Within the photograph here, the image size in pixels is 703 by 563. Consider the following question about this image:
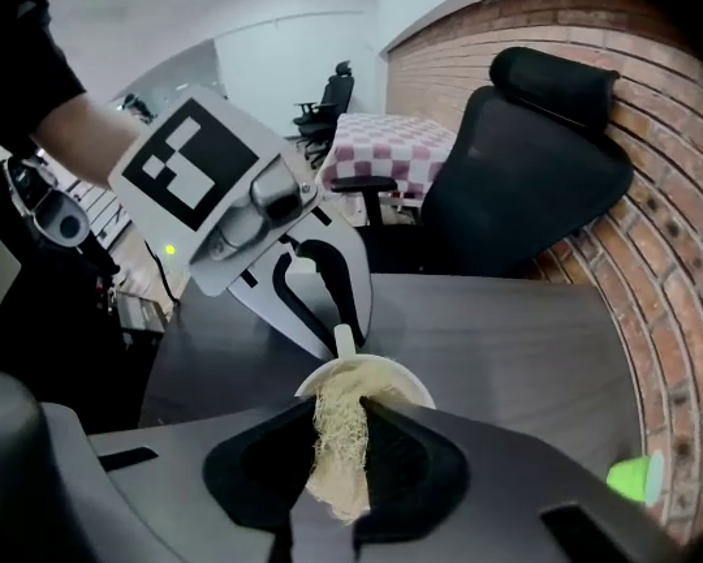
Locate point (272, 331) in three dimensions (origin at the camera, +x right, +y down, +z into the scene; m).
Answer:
(-0.096, 0.061, 0.223)

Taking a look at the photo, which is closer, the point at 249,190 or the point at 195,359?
the point at 249,190

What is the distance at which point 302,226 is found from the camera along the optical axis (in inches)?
5.37

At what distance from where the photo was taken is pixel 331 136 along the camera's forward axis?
7.888 ft

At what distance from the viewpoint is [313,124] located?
2373mm

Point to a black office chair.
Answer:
[530,158]

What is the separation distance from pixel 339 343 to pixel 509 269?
1.674ft

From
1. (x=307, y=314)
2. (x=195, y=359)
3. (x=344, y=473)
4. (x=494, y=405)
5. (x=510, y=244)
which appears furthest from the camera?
(x=510, y=244)

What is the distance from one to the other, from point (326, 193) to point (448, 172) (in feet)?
1.537

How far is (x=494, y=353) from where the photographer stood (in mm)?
209

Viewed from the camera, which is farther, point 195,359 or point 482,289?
point 482,289

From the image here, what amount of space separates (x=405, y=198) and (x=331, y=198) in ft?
1.099

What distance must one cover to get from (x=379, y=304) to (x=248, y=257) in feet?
0.559

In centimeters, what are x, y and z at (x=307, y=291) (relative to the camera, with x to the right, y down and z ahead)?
(-5.8, 1.3, 25.9)

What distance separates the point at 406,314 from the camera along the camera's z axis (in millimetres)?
240

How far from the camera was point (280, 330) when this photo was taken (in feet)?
0.456

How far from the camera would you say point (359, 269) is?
0.157 metres

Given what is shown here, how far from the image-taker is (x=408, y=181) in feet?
2.551
